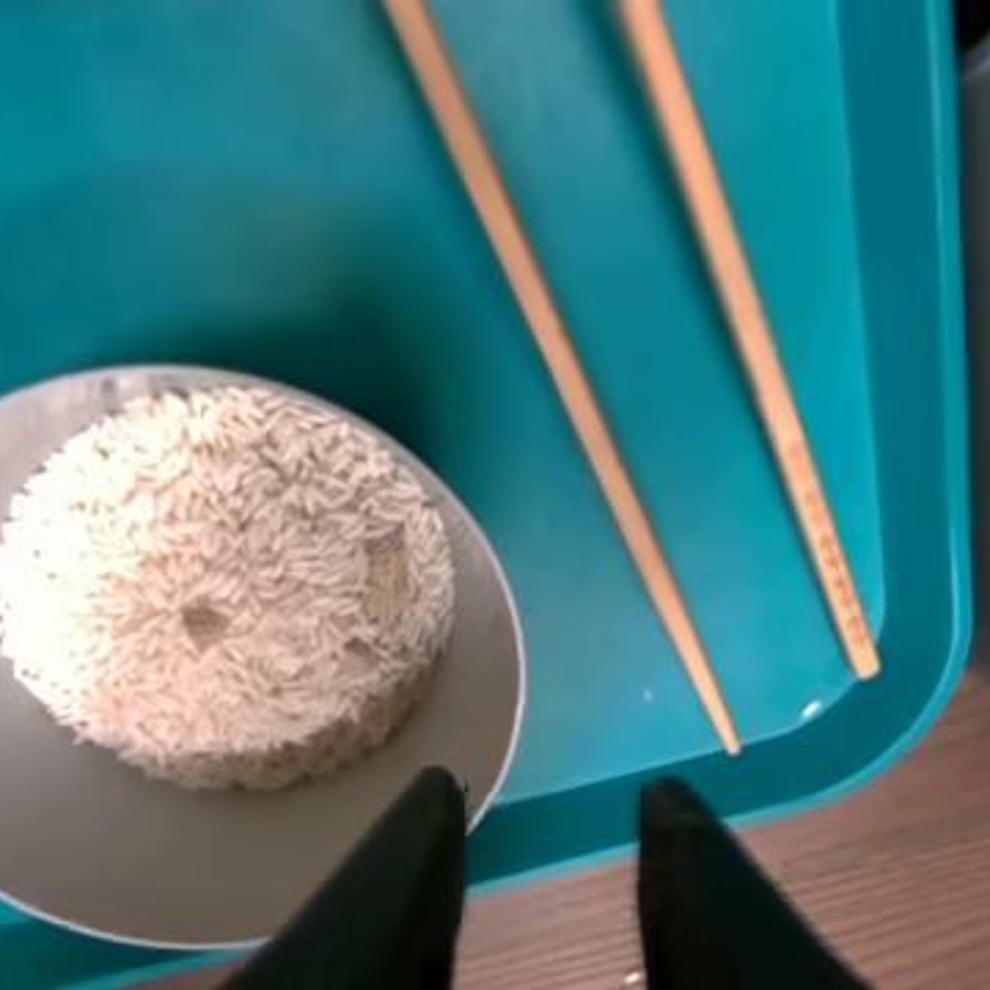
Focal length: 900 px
If this photo were rotated 180 degrees, would the teal tray at x=17, y=191 end up left of centre?
=> No
Would a gripper starting at the left edge of the image have less or more risk of hitting the bowl at x=158, y=864 than one at the right edge?
=> More
